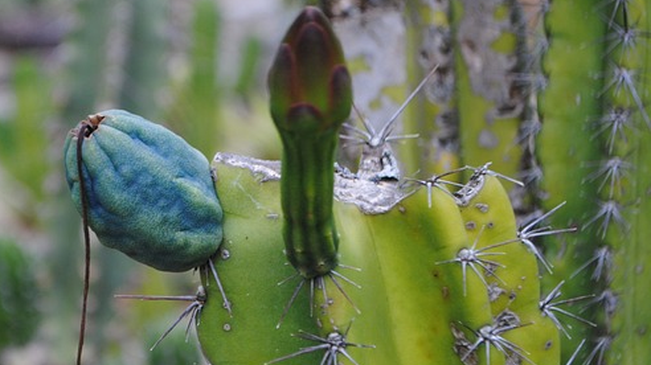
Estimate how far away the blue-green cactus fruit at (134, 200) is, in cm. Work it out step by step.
Opposite edges: (143, 117), (144, 265)
Real size ~ 4.5 cm
Size in the image = sqrt((144 - 143)**2 + (265 - 117)**2) = 148 px
Focal length ~ 2860 px
Depth = focal length * real size / size in the image = 2860 * 4.5 / 148 = 87.0 cm
